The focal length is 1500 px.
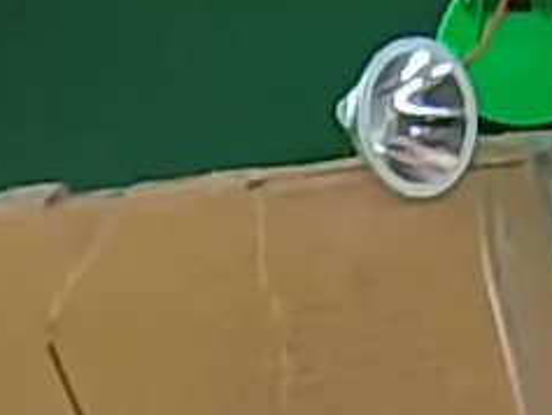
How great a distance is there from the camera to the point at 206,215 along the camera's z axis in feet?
1.36

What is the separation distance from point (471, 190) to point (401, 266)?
1.20 inches

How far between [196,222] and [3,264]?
2.03 inches

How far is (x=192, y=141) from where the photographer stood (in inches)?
21.18

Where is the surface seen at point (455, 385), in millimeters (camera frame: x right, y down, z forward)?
(46, 46, 383)

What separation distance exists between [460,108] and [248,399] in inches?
3.87

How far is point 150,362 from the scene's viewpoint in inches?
15.35

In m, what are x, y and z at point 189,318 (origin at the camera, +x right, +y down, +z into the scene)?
(-0.022, 0.029, 0.398)

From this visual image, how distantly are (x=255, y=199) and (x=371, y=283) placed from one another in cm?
4.2

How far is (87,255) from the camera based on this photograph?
40.9 centimetres

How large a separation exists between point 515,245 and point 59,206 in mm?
124

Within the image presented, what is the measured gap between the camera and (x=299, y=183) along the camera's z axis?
0.42m

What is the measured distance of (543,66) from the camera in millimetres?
446

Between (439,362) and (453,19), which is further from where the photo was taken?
(453,19)

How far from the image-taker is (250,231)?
1.353 ft

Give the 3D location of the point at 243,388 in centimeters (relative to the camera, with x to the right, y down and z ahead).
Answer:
(-0.8, 4.6, 38.7)

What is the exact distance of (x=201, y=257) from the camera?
1.340 feet

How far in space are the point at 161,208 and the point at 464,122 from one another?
0.282ft

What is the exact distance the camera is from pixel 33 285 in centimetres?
40.5
